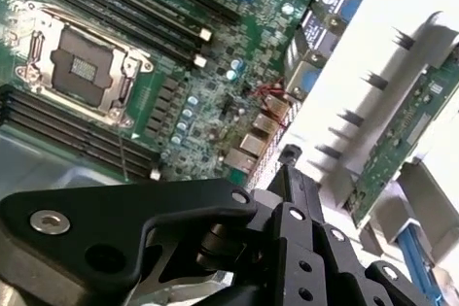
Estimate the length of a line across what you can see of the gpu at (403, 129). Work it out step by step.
Physical size: about 15.1 cm
Edges: (348, 209), (456, 56)
Apparent size = sqrt((456 - 348)^2 + (209 - 56)^2) = 187 px
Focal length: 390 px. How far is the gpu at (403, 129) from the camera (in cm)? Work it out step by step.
Distance from the camera = focal length * physical size / apparent size = 390 * 15.1 / 187 = 31.5 cm
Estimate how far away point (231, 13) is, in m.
0.295
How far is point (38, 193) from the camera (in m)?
0.074
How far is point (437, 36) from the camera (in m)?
0.312
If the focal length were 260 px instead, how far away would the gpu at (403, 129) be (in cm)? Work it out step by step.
Distance from the camera = focal length * physical size / apparent size = 260 * 15.1 / 187 = 21.0 cm
